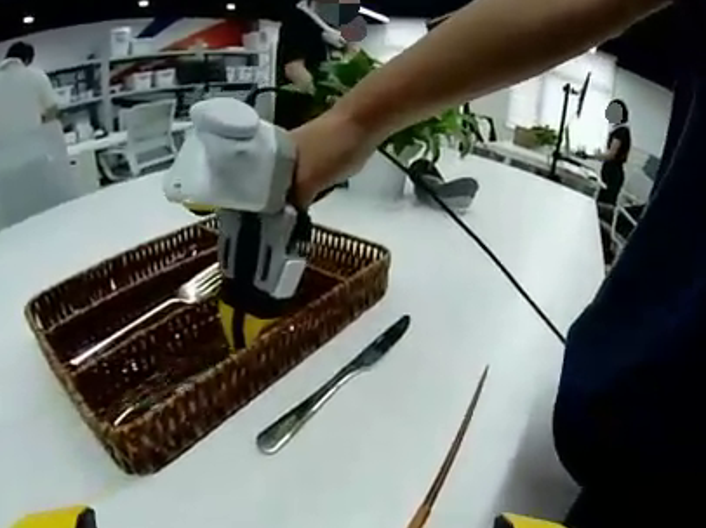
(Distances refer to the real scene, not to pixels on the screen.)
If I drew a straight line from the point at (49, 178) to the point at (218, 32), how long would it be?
460.9 cm.

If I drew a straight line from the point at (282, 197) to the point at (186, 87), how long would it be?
460.9 cm.

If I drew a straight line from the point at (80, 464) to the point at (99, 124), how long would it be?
442.0 cm.

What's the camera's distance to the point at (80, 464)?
18.1 cm.

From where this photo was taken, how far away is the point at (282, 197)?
24.1 cm.

